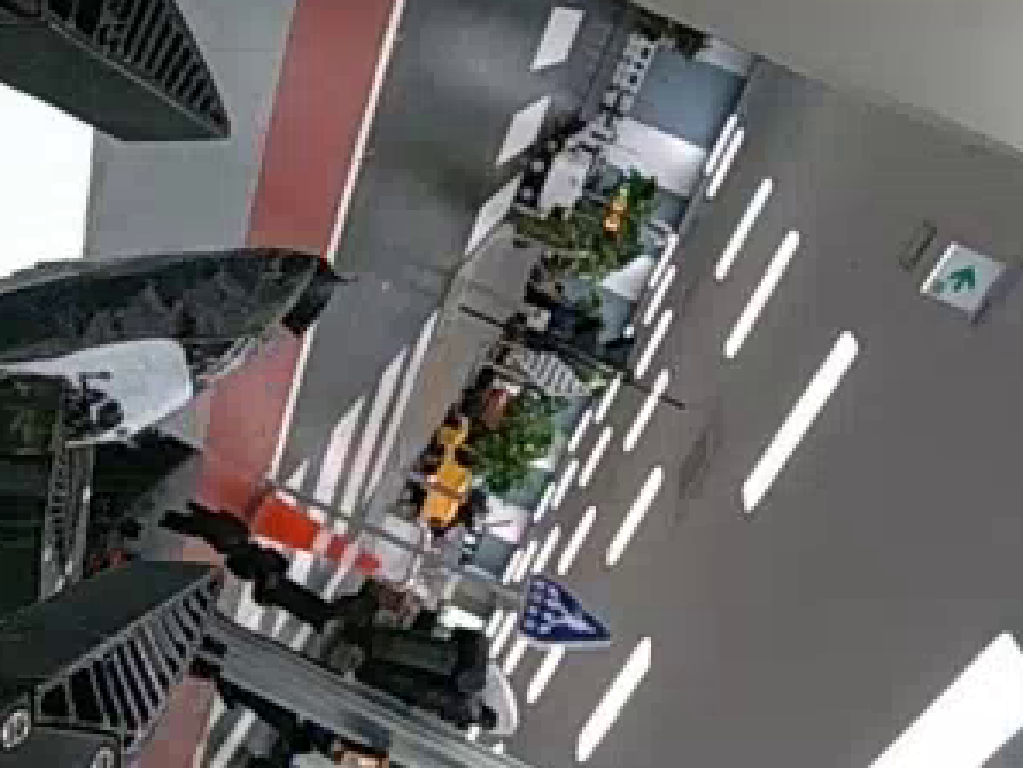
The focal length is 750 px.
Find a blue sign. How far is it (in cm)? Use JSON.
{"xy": [556, 621], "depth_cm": 370.3}
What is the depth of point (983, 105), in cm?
186.8
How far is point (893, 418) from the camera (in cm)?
332.5
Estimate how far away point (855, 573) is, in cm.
311.7
